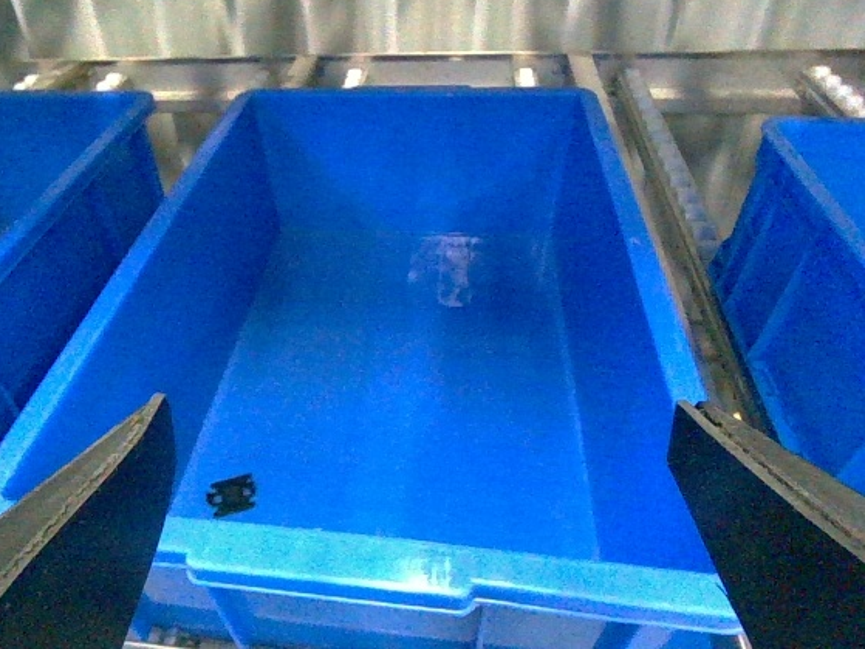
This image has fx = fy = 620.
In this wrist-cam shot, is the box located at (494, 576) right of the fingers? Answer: yes
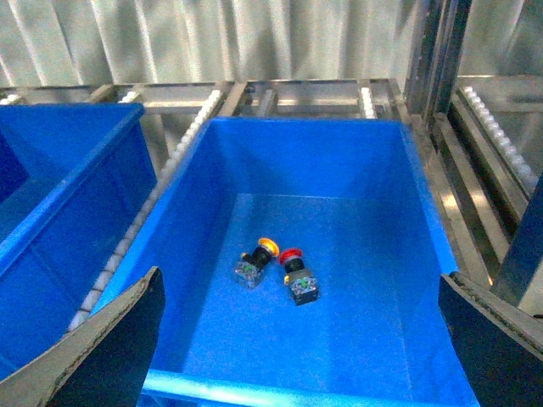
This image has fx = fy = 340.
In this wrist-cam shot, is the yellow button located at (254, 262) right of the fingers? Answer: no
